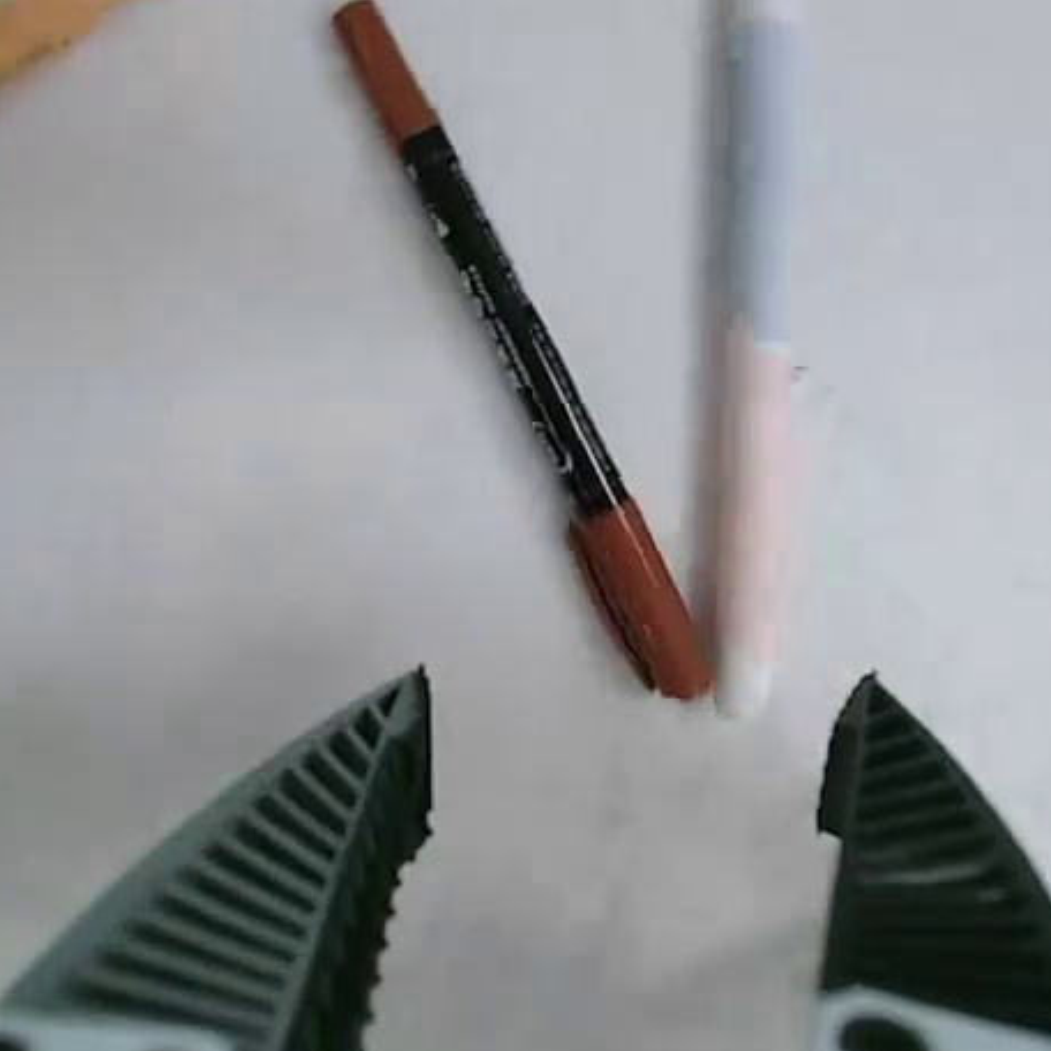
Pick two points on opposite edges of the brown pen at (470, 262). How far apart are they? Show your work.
Real size ≈ 14.0 cm
Endpoints: (343, 8), (689, 699)
Apparent size = √((689 - 343)² + (699 - 8)²) = 773 px
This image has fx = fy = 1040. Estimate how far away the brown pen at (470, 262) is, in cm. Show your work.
Distance = focal length · real size / apparent size = 1040 · 14.0 / 773 = 18.8 cm
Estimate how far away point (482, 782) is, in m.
0.208
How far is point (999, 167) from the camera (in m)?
0.203
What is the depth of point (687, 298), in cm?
19.9
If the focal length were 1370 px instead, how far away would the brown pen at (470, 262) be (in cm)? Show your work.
Distance = focal length · real size / apparent size = 1370 · 14.0 / 773 = 24.8 cm
